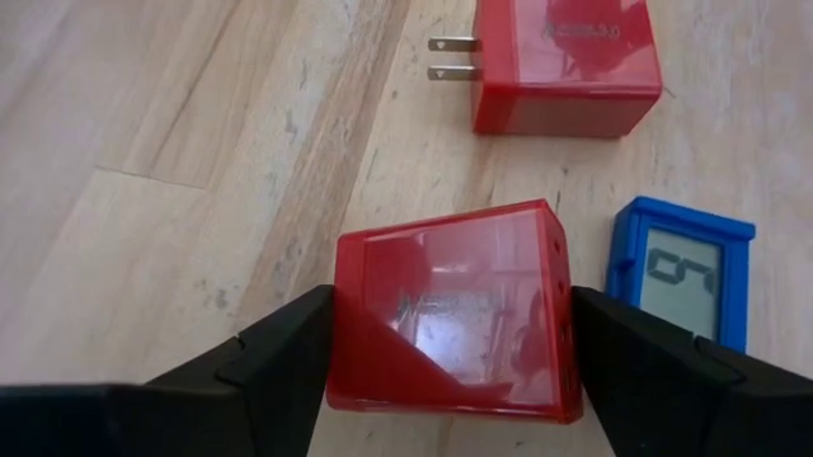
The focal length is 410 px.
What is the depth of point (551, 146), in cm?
14.4
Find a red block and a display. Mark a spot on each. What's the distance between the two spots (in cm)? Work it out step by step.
Red block: at (452, 323), depth ≈ 9.0 cm
Display: at (678, 274), depth ≈ 11.9 cm
Gap across the image ≈ 7.0 cm
Depth gap = 11.9 - 9.0 = 2.9 cm
Straight-line distance = sqrt(gap across the image^2 + depth gap^2) = sqrt(7.0^2 + 2.9^2) = 7.6 cm
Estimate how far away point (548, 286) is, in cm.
8.5
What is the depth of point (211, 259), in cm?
13.2
